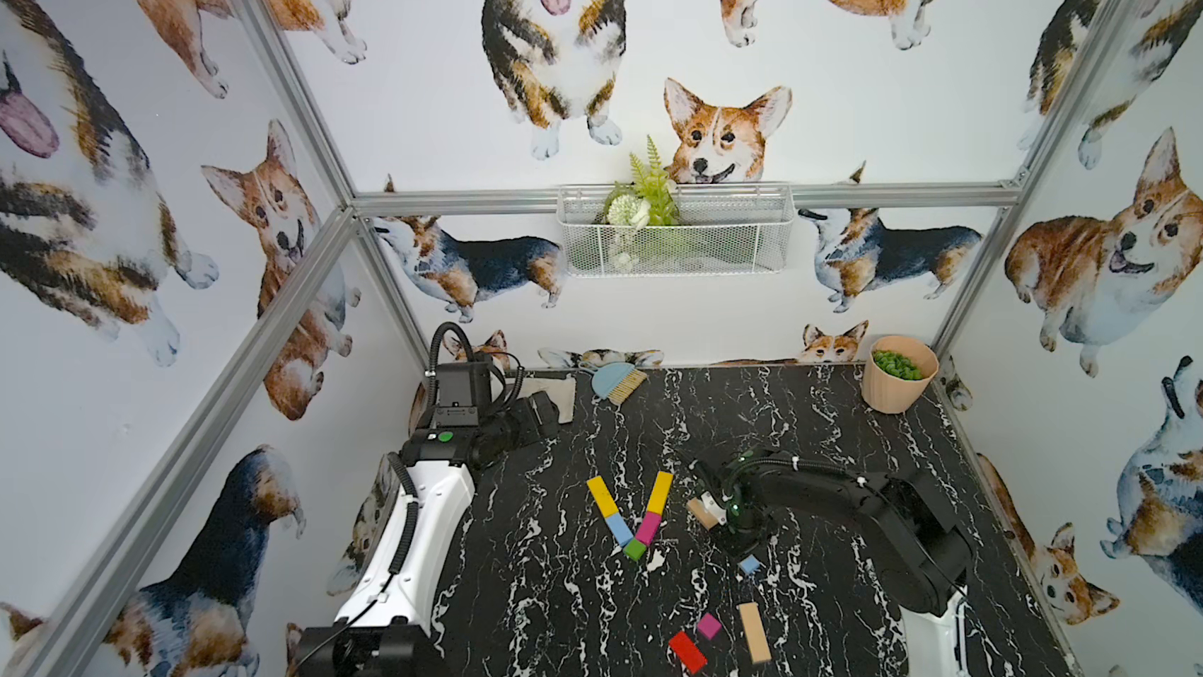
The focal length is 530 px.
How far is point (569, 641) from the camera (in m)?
0.849
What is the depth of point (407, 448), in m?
0.568
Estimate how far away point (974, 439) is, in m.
1.157
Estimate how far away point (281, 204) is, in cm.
78.6
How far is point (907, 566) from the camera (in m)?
0.520
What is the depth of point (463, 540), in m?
0.968
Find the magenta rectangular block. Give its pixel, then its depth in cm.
(649, 525), 98.5 cm
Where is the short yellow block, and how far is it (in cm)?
(605, 501), 100.4 cm
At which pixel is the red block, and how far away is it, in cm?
(689, 652), 81.8 cm
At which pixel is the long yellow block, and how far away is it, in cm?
(663, 481), 104.2 cm
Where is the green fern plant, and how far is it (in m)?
(651, 201), 0.835 m
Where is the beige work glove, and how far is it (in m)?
(561, 391), 1.207 m
